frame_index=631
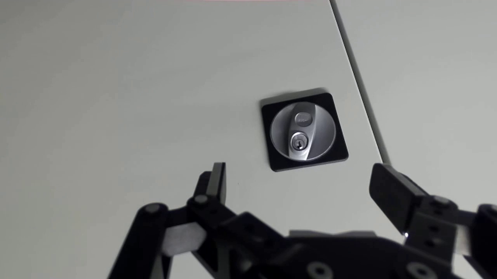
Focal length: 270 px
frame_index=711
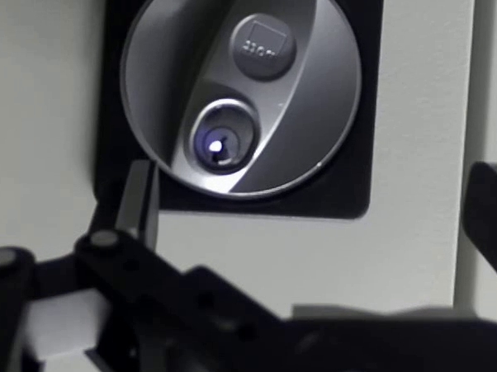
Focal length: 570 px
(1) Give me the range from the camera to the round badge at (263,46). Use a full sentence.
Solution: The camera depth at the round badge at (263,46) is 0.165 meters.
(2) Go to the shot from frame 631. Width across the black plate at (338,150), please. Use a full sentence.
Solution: The estimated width of the black plate at (338,150) is 0.088 meters.
